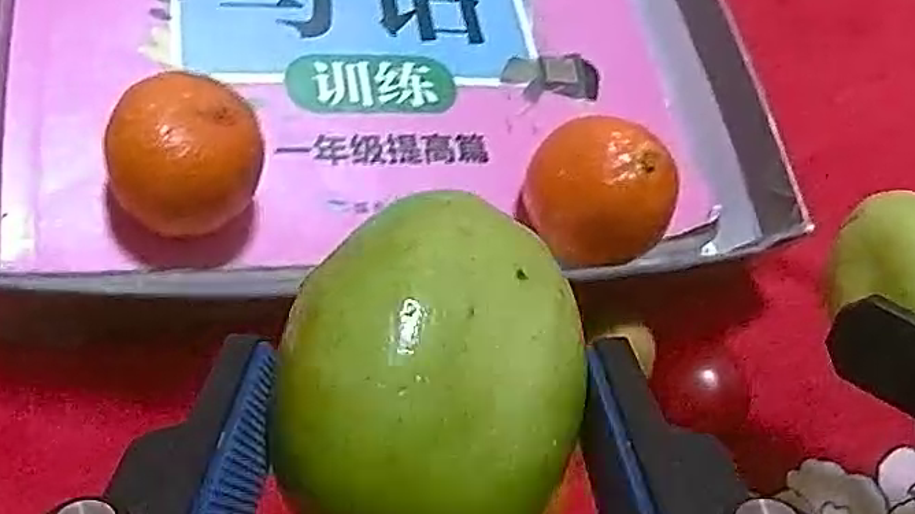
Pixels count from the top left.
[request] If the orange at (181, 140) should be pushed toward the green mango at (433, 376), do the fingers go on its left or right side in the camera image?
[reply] left
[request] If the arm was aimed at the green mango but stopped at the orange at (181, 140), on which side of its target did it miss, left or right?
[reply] left
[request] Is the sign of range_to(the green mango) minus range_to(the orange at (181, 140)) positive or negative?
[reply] negative
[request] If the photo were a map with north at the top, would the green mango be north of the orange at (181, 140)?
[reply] no
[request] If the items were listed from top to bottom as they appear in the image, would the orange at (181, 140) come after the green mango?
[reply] no
